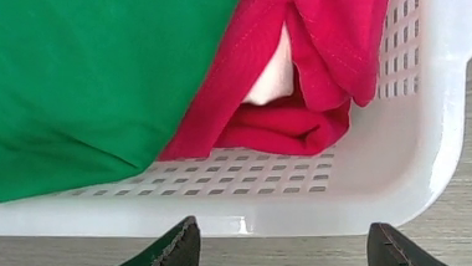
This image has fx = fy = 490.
Q1. Could you tell me how far to the left or right the white basket seen at [446, 55] is from the fingers? It may not be in the frame, in which case answer "unknown".
A1. Right 5.4 cm.

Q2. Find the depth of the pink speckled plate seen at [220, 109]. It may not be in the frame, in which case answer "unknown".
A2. unknown

